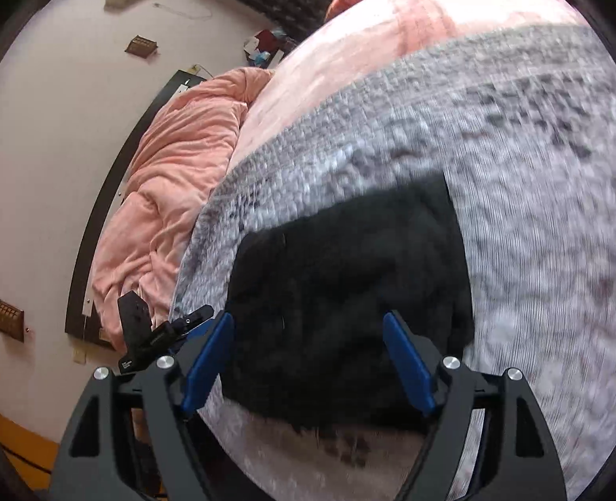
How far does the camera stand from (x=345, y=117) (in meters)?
0.40

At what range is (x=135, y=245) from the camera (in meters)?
0.66

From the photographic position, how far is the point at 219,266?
0.59m

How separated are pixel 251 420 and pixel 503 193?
0.49 m

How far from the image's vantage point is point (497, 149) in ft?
0.59

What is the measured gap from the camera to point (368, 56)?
1.375 ft

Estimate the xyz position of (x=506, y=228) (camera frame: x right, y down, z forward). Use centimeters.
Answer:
(17.5, -2.0, 16.2)

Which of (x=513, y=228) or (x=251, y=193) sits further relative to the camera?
(x=251, y=193)

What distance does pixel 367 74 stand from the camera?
1.294ft

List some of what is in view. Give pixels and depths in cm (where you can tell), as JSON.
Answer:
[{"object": "pink comforter", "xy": [168, 183], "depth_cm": 73.0}, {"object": "black pants", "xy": [346, 293], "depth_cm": 18.9}, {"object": "dark headboard", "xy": [102, 212], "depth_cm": 99.9}, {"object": "grey textured blanket", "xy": [524, 230]}]

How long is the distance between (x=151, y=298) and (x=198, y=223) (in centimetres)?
27.4

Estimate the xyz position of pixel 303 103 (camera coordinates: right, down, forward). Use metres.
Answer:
(-0.013, -0.393, 0.569)

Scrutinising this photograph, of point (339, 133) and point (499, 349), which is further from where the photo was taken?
point (339, 133)

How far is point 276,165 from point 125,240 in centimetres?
57.3

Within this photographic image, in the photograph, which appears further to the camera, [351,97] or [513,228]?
[351,97]

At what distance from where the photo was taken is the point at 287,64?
3.047 feet

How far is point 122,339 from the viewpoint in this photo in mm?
566

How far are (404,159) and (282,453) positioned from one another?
0.45 m
